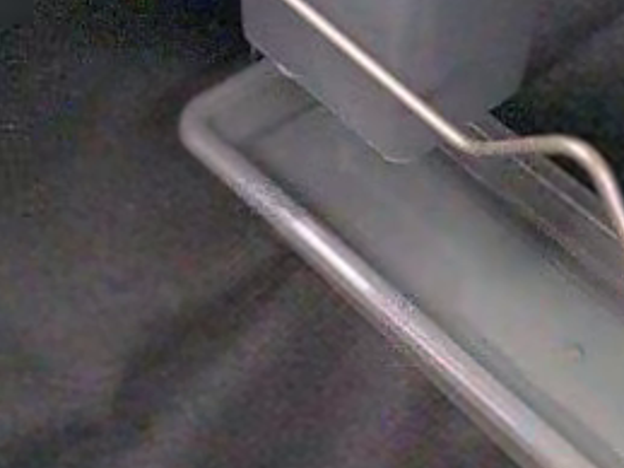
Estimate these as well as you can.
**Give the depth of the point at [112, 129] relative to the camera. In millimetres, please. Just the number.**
278

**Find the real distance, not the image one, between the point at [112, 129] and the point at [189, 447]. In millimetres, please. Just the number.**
102

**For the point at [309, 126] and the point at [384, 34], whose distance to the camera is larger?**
point at [309, 126]

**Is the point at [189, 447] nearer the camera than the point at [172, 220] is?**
Yes

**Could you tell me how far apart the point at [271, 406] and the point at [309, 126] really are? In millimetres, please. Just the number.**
83

